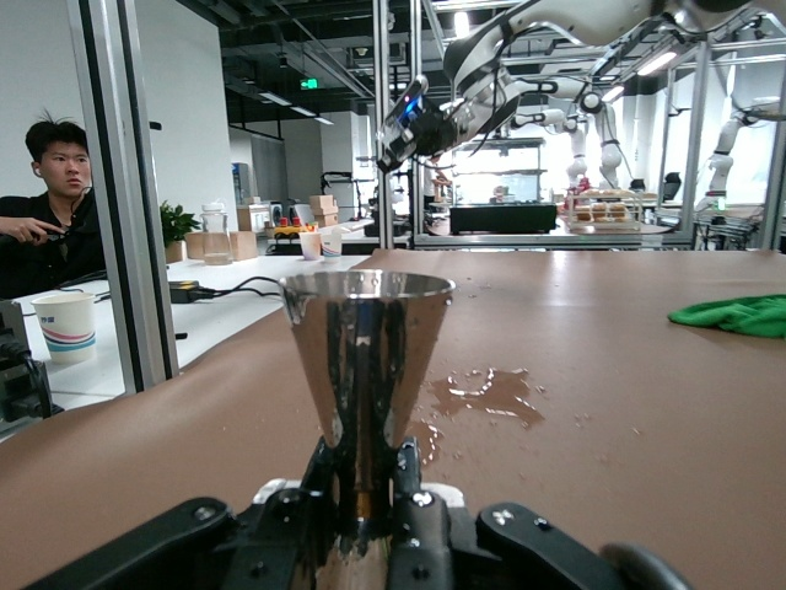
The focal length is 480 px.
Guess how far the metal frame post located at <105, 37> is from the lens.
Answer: 36.5 centimetres from the camera.
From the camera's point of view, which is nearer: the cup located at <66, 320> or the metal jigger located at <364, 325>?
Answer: It's the metal jigger.
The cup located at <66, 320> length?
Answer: Best guess, 9.1 centimetres.
